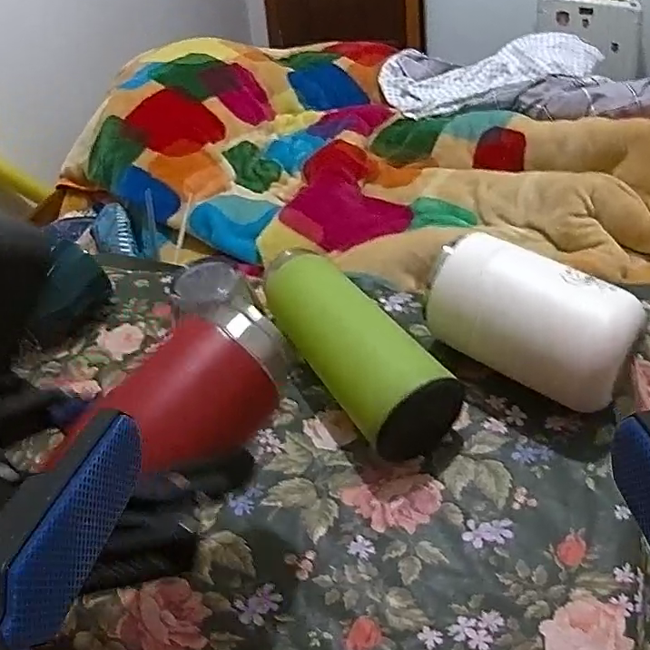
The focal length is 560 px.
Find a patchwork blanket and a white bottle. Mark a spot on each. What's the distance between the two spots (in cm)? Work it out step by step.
Patchwork blanket: pixel (270, 149), depth ≈ 95.9 cm
White bottle: pixel (532, 317), depth ≈ 33.3 cm
Difference across the image ≈ 35.7 cm
Depth difference = 95.9 - 33.3 = 62.6 cm
Total distance = √(difference across the image² + depth difference²) = √(35.7² + 62.6²) = 72.1 cm
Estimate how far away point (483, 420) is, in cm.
35.9
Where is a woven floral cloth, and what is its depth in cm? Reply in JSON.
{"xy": [457, 633], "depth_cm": 24.6}
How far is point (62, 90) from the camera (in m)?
1.61
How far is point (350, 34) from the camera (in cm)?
280.7
